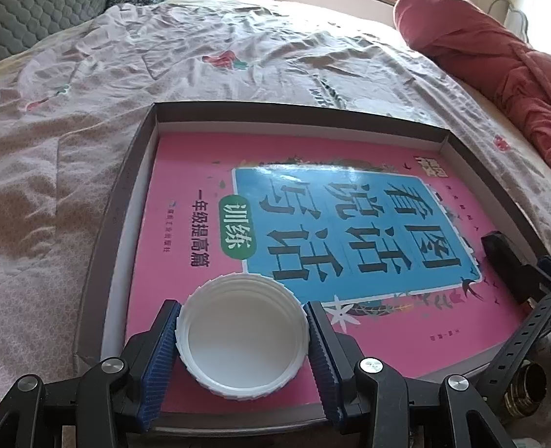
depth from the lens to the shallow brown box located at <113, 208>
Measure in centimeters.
13.8 cm.
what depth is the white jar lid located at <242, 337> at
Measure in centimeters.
10.5 cm.
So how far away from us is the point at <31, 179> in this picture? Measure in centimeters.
16.2 cm.
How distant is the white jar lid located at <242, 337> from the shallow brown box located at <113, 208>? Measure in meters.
0.093 m.
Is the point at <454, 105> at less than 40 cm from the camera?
No.
